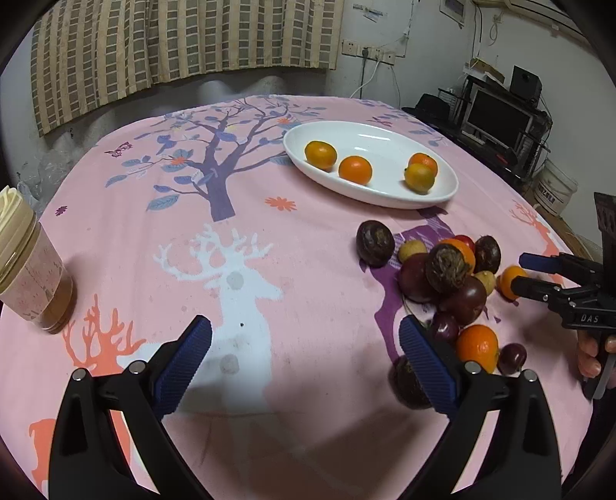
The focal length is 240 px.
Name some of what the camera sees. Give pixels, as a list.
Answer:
- lidded jar [30,269]

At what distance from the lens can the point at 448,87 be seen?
104.9cm

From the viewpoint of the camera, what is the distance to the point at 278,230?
0.713 ft

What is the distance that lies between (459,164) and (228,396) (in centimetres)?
51.9

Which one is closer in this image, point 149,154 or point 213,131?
point 149,154

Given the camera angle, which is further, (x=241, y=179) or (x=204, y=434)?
(x=241, y=179)

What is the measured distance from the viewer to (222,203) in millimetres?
241

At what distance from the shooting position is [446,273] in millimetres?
136

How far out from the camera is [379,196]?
0.22 meters

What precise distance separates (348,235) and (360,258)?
2.6 centimetres

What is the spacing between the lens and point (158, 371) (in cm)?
6.3

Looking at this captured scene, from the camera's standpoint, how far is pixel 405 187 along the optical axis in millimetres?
288

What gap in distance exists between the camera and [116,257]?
177 mm

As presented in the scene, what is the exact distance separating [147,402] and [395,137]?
47.0 cm

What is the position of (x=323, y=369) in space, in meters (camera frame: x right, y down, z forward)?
(0.012, 0.074, 0.139)

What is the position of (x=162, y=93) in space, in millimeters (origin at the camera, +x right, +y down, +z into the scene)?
(-610, -687, 707)

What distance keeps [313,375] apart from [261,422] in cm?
4.5

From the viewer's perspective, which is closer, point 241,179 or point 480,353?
point 480,353
